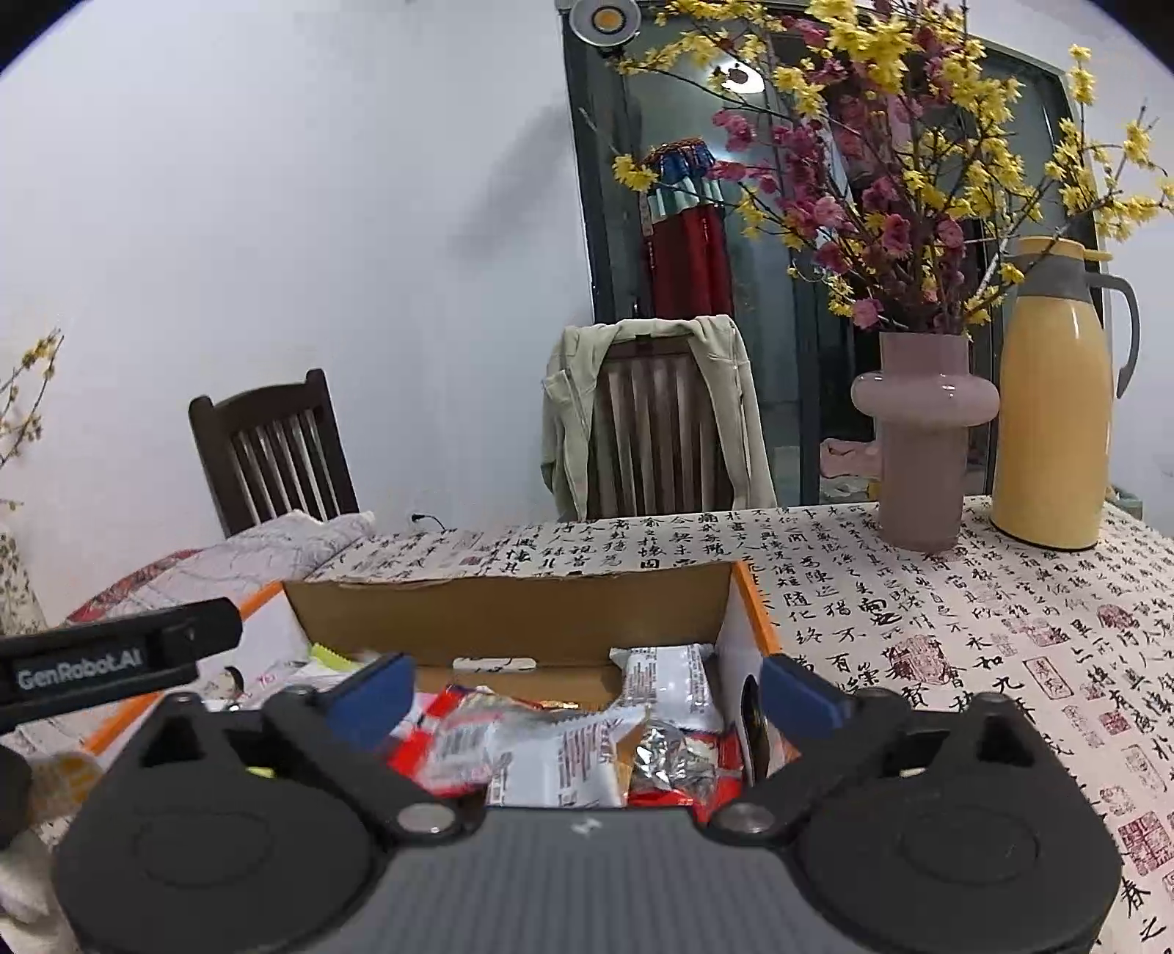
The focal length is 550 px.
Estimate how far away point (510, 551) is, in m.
0.552
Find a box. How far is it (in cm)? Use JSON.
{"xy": [564, 624], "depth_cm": 34.0}
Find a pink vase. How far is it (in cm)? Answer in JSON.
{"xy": [923, 398], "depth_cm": 39.9}
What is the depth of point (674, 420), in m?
1.295
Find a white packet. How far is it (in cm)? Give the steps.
Pixel: (666, 680)
Opposite edges: (620, 692), (709, 687)
Span in the image = sqrt((709 - 620)^2 + (692 - 687)^2) = 89 px
True span ≈ 4.8 cm
Depth = focal length * true span / span in the image = 550 * 4.8 / 89 = 29.7 cm
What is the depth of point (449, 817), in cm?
5.6
